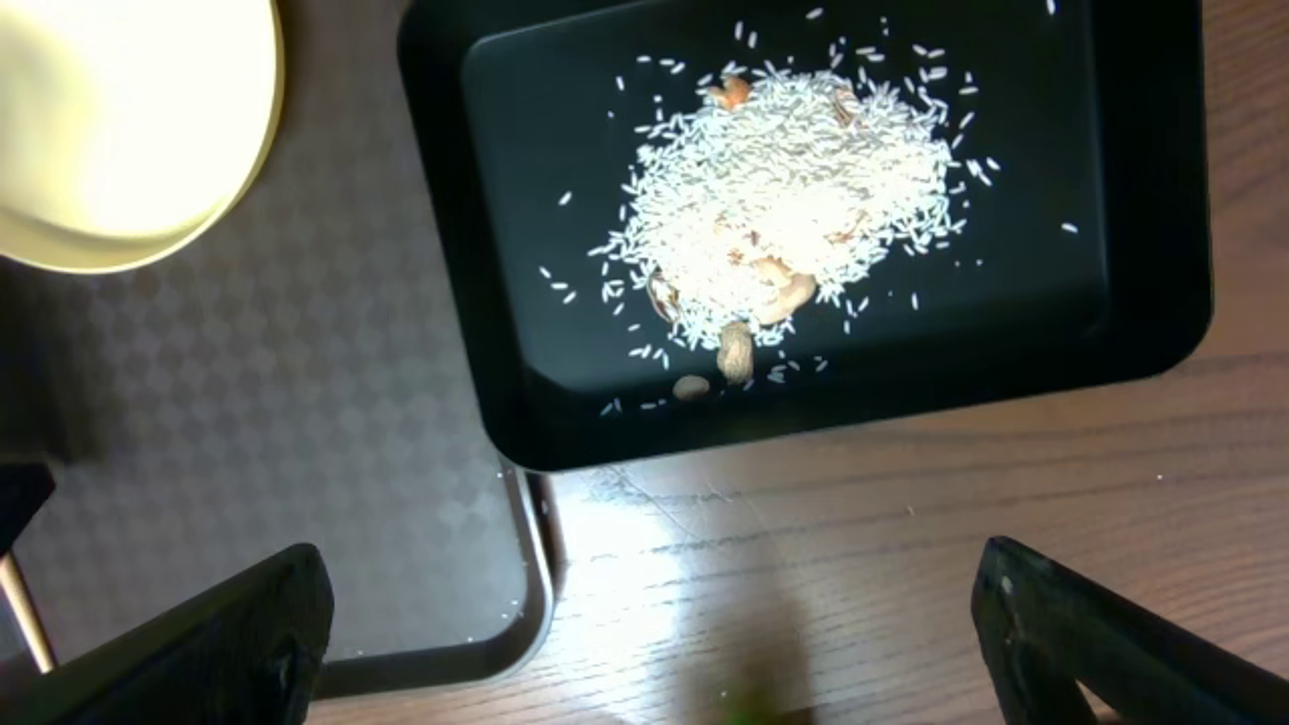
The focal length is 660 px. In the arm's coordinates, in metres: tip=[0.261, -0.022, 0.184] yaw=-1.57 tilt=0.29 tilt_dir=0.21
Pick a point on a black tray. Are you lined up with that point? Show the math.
Black tray: pixel (1062, 311)
Spot straight below the gripper: (667, 375)
Gap right in the image ≈ 0.165 m
Gap up in the image ≈ 0.031 m
Image right, in the arm's axes = (cos(yaw), sin(yaw)) = (cos(-1.57), sin(-1.57)) = (0.001, -1.000)
Image up, in the arm's axes = (-sin(yaw), cos(yaw)) = (1.000, 0.001)
Move = gap right × image right + gap up × image up = 0.165 × (0.001, -1.000) + 0.031 × (1.000, 0.001) = (0.031, -0.165) m
New position = tip + move = (0.261, -0.022) + (0.031, -0.165) = (0.292, -0.187) m
Length of the move = √(0.031² + (-0.165)²) = 0.168 m
Lined up (within 0.02 m)? 0.168 ≥ 0.02, so no
